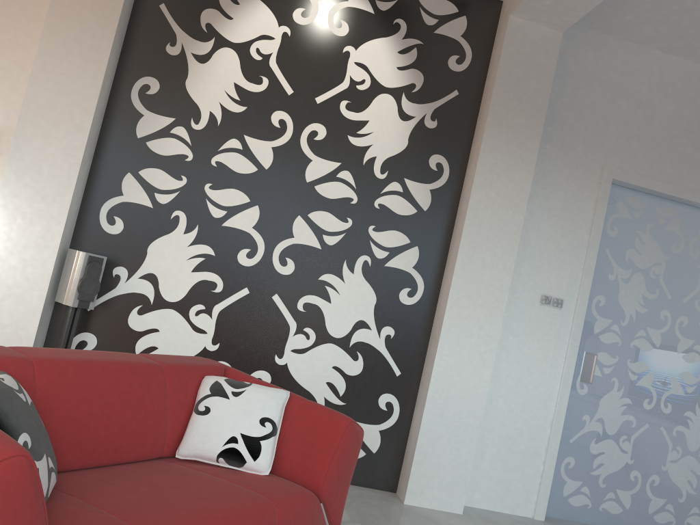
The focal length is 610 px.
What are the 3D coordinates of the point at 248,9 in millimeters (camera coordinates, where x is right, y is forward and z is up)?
(-671, 4008, 1674)

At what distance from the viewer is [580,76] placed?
14.4 ft

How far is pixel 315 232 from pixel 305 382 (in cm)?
99

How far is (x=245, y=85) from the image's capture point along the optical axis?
399cm

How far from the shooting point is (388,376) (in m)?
4.08

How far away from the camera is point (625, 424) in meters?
4.45

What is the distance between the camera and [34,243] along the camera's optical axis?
11.7 ft

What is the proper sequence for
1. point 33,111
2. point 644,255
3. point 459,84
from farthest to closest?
point 644,255 > point 459,84 > point 33,111

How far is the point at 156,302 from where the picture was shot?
152 inches

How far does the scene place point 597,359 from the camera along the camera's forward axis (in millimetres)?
4434

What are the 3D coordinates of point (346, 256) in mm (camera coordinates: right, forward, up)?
(-21, 4062, 44)

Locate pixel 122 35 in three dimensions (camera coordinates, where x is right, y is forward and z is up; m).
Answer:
(-1.43, 3.82, 1.43)

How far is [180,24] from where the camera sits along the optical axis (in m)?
3.93

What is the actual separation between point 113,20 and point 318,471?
2911 mm

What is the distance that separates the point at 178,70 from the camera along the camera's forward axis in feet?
12.9

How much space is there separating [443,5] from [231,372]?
293 cm

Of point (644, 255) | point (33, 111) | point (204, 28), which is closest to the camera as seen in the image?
point (33, 111)

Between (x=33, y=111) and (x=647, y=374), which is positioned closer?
(x=33, y=111)

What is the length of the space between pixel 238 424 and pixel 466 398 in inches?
73.8

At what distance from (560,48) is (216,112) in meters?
2.49

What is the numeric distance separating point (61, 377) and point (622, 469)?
12.9 feet

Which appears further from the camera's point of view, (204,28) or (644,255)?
(644,255)

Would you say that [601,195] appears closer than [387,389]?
No
